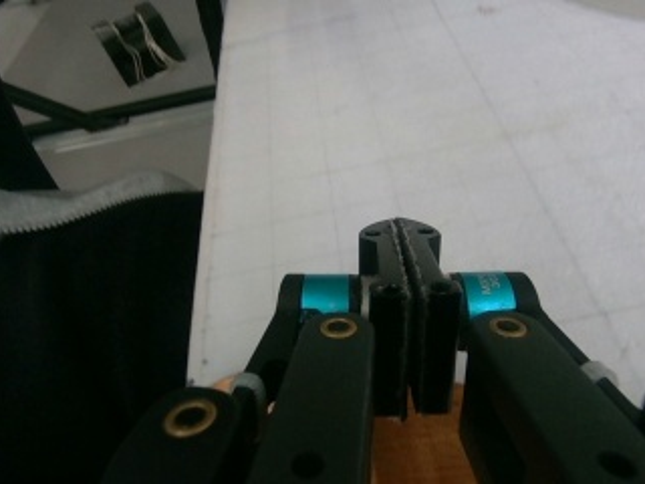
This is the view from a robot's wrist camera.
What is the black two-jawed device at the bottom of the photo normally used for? Gripping and holding objects
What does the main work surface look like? It is a flat, whitish surface marked with faint grid lines.
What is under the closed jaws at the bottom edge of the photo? A brown, wood-like object is under the closed jaws.
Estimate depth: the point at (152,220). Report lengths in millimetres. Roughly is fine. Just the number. 282
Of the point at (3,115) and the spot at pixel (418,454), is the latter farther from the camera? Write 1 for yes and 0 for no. 0
